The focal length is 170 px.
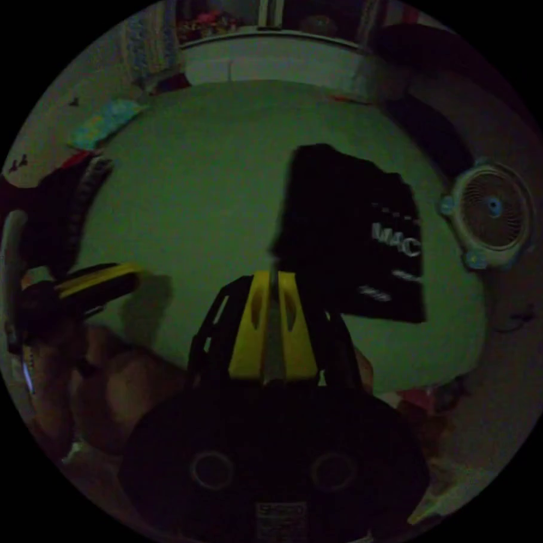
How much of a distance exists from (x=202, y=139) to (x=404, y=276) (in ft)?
3.145

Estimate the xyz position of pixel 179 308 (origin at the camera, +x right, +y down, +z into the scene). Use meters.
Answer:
(-0.246, 0.097, 0.407)

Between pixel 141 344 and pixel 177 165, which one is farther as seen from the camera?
pixel 177 165

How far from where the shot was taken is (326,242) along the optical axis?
40.4cm

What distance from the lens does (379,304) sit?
381 mm

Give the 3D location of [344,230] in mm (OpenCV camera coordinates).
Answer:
(193, -111, 415)

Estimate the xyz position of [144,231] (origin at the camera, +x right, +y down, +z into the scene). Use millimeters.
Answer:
(-429, -139, 471)

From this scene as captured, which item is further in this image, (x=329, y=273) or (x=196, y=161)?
(x=196, y=161)

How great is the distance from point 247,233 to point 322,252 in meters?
0.205

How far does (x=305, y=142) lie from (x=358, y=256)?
54.7 cm

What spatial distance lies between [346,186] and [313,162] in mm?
145

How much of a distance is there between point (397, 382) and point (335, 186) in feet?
2.070

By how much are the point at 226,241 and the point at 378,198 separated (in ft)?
1.631

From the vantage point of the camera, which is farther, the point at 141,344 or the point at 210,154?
the point at 210,154

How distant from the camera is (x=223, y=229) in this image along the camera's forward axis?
1.504 feet

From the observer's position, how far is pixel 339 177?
466mm

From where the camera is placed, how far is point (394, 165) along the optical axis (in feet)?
1.922

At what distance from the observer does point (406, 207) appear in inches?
18.20

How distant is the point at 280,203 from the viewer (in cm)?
47.6

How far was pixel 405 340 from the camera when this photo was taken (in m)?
0.374

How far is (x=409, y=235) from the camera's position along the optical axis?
0.435 m
